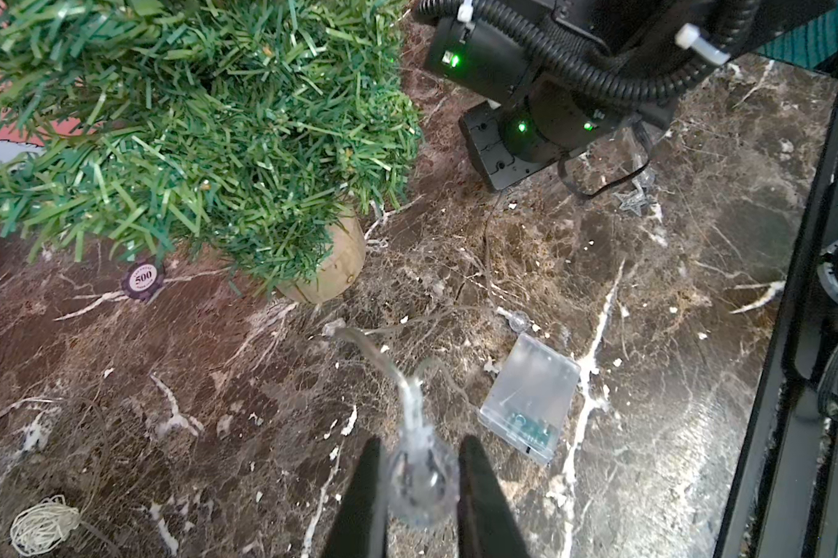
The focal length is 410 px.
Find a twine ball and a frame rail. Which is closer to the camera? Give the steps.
Twine ball: at (43, 522), depth ≈ 28.4 cm
Frame rail: at (789, 314), depth ≈ 33.4 cm
Comparison: 28.4 < 33.4
Closer to the camera: twine ball
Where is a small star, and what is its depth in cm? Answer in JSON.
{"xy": [631, 198], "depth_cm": 40.0}
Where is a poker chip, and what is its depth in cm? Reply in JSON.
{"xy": [143, 280], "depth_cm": 39.9}
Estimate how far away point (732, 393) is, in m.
0.311
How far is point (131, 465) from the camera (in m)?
0.322
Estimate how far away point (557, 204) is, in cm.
40.4
